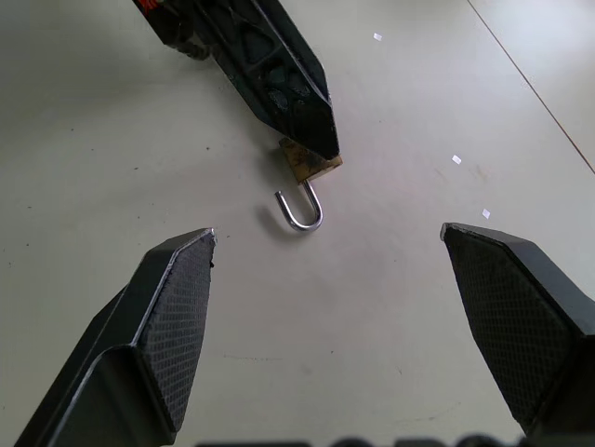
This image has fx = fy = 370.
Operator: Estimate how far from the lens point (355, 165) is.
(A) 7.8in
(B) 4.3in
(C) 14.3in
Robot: A
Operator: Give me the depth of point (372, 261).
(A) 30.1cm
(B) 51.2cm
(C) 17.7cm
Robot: C
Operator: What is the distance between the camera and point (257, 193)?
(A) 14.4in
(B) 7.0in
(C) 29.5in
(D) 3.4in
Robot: B
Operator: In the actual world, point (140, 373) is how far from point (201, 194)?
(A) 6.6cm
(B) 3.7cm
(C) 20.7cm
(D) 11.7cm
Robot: D
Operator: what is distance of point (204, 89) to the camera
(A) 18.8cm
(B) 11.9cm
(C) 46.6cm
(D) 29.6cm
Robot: A
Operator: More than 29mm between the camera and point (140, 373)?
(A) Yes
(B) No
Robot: A
